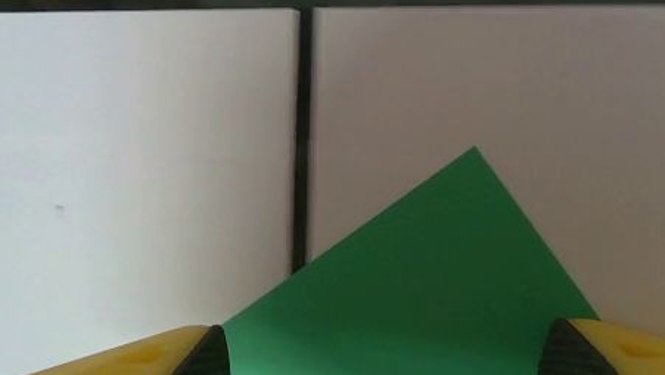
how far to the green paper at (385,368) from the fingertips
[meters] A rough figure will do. 0.01
